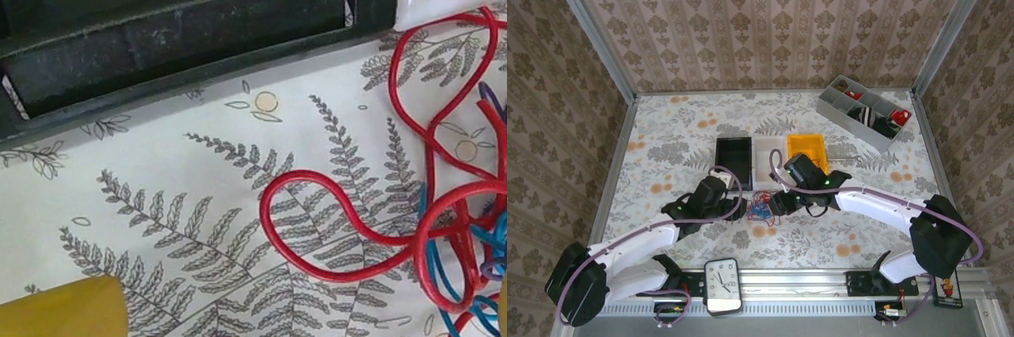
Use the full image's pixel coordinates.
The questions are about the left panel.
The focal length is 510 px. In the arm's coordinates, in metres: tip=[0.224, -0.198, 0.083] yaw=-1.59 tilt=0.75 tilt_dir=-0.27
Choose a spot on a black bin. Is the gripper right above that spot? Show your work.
Black bin: at (139, 44)
Where the gripper would land: (260, 279)
Error right in the picture ≈ -0.037 m
Error up in the picture ≈ 0.058 m
Picture right, in the arm's axes = (cos(yaw), sin(yaw)) = (cos(-1.59), sin(-1.59)) = (-0.019, -1.000)
Picture up, in the arm's axes = (-sin(yaw), cos(yaw)) = (1.000, -0.019)
Move = error right × picture right + error up × picture up = -0.037 × (-0.019, -1.000) + 0.058 × (1.000, -0.019) = (0.059, 0.036) m
New position = tip + move = (0.224, -0.198) + (0.059, 0.036) = (0.283, -0.162) m
Length of the move = √(0.059² + 0.036²) = 0.069 m
Lined up (within 0.02 m)? 0.069 ≥ 0.02, so no
